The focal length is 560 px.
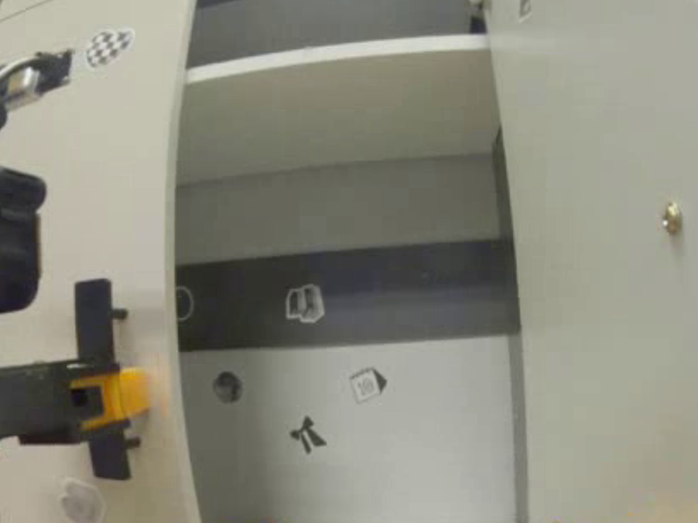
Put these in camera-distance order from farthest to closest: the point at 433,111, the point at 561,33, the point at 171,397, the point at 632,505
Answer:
the point at 433,111 > the point at 171,397 > the point at 561,33 > the point at 632,505

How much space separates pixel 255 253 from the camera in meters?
0.600

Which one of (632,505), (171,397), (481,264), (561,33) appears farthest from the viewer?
(481,264)

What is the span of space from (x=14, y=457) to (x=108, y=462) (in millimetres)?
118

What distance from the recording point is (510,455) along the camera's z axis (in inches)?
20.37

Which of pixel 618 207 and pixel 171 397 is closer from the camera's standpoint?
pixel 618 207

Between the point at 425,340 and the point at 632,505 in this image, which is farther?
the point at 425,340

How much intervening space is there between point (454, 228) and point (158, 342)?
1.104 feet

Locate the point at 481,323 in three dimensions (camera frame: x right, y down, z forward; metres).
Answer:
(0.134, 0.071, 0.540)

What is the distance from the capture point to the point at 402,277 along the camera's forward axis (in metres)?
0.560

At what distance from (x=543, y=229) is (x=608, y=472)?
12.8 centimetres

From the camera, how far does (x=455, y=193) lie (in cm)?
55.9

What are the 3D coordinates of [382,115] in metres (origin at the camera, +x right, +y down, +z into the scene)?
(0.026, -0.143, 0.456)

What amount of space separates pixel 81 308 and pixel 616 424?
29.9 cm

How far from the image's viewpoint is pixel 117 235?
345 mm

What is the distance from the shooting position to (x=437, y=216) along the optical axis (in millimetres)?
561

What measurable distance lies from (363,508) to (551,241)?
0.446m

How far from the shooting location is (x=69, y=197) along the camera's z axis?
0.357m

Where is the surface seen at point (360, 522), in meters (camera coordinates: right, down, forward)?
(0.006, 0.319, 0.532)

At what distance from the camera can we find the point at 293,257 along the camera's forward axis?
590 millimetres

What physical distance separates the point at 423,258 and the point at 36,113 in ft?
1.315

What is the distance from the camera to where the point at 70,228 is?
35.3 centimetres

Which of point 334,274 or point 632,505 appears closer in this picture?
point 632,505
